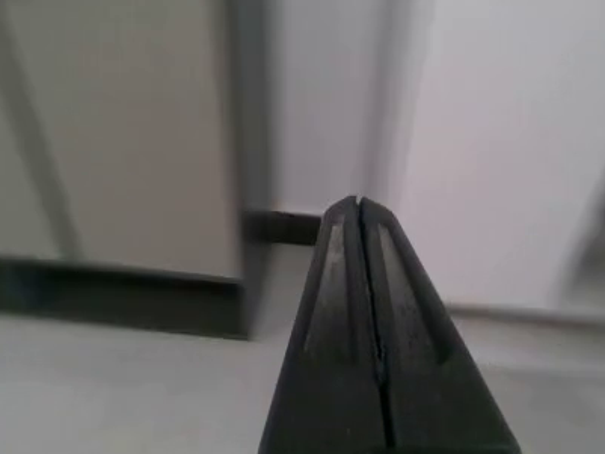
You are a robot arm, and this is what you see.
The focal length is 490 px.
the spot at pixel (246, 76) vs the spot at pixel (88, 315) nearer camera: spot at pixel (246, 76)
lens-to-spot at pixel (489, 5) distance (cm): 50.9
depth order the spot at pixel (207, 181) vs the spot at pixel (156, 352) - farther: spot at pixel (156, 352)
3D dist the spot at pixel (88, 315) to the spot at pixel (156, 352) (cm): 14.8
line length the spot at pixel (189, 106) to the spot at pixel (510, 302) (cm): 56.1
the spot at pixel (189, 106) camera distance (cm): 61.1
